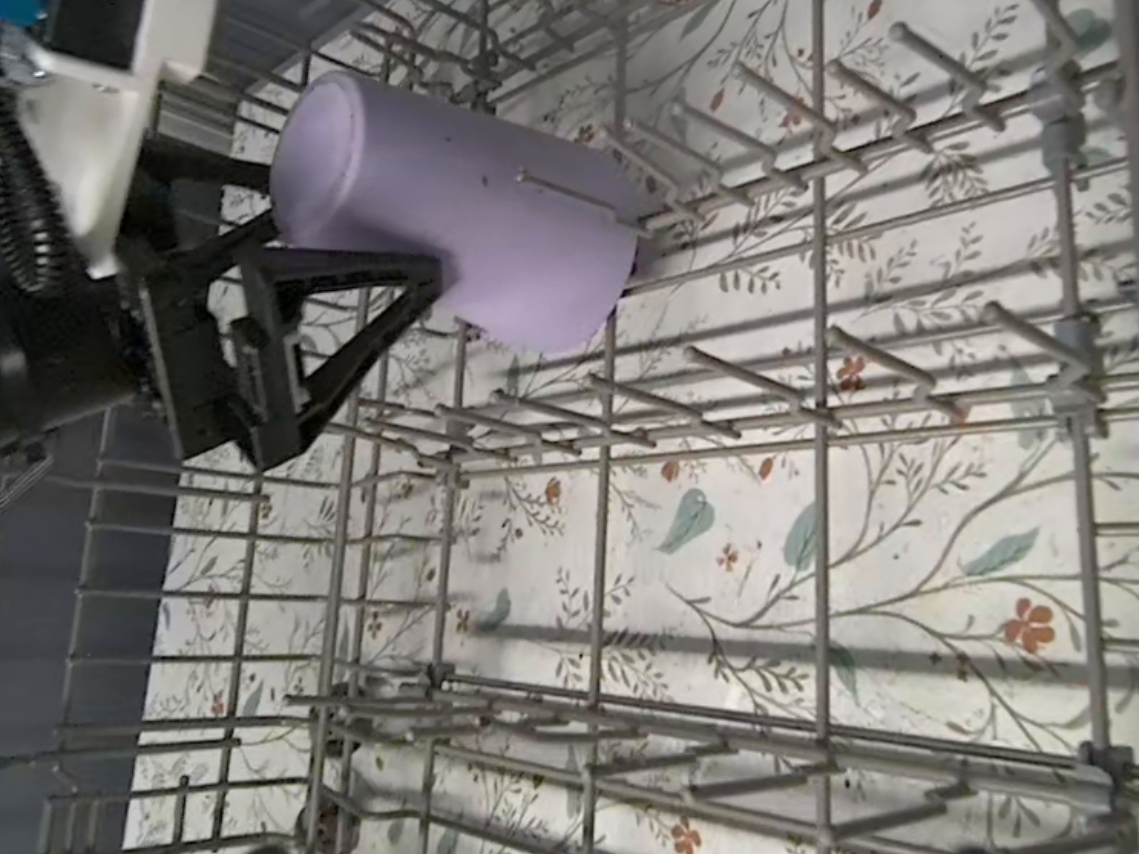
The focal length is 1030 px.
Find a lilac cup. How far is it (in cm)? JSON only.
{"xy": [474, 215], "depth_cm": 38.2}
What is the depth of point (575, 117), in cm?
55.7
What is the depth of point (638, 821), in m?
0.424
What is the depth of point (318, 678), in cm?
62.1
